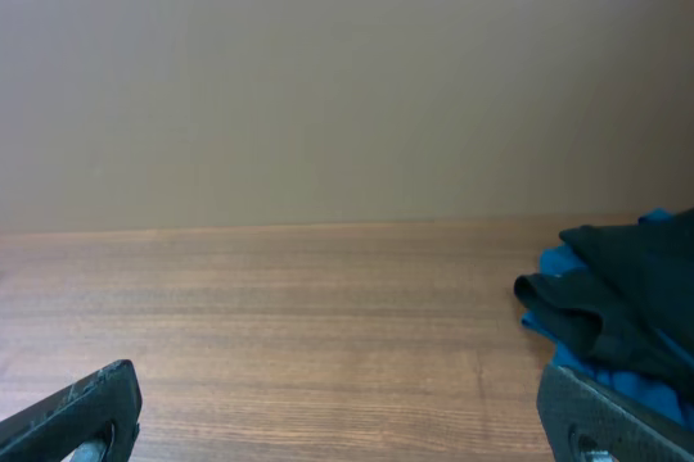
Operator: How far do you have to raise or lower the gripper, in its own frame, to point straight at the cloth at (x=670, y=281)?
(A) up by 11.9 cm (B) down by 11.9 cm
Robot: B
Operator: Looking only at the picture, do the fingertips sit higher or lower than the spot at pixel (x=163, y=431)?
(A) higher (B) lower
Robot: A
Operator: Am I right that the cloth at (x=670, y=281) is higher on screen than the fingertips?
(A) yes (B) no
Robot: A
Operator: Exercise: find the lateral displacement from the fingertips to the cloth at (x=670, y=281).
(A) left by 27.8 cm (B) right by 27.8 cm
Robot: B
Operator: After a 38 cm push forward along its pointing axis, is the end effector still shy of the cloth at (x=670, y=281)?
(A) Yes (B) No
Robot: B
